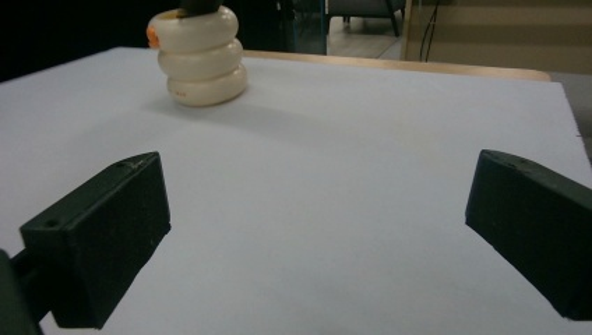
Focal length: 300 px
What distance is the point at column 556, row 43 from the camera at? No need to be exact.
Maybe 45 in.
Distance of the point at column 377, row 242 from the lens? No need to be exact.
About 7 in.
How much distance separates the camera from the point at column 310, row 275? No need to be exact.
7 in.
Along the viewing direction, how far away is the point at column 175, row 215? No need to be exact.
It's 9 in away.
Please report the distance between the lens and the point at column 320, row 18. No need to be exact.
Estimated at 81 in.
What's the distance to the point at column 497, row 288 from the camera position? No need to be exact.
Approximately 6 in.
Estimate the distance from the camera to the point at column 239, row 304. No need to be exact.
Looks like 6 in.
